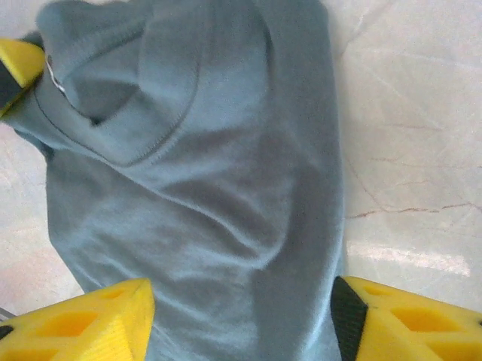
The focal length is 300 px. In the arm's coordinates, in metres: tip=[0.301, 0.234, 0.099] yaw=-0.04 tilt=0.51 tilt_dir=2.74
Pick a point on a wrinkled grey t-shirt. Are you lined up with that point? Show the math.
Wrinkled grey t-shirt: pixel (188, 138)
Spot straight below the gripper: (306, 212)
Gap right in the picture ≈ -0.062 m
Gap up in the picture ≈ 0.038 m
Picture right, in the arm's axes = (cos(yaw), sin(yaw)) = (cos(-0.04), sin(-0.04)) = (0.999, -0.040)
Picture up, in the arm's axes = (-sin(yaw), cos(yaw)) = (0.040, 0.999)
Move = gap right × picture right + gap up × picture up = -0.062 × (0.999, -0.040) + 0.038 × (0.040, 0.999) = (-0.060, 0.040) m
Target = tip + move = (0.301, 0.234) + (-0.060, 0.040) = (0.241, 0.274) m
Length of the move = √((-0.060)² + 0.040²) = 0.072 m
Lined up (within 0.02 m)? 0.072 ≥ 0.02, so no
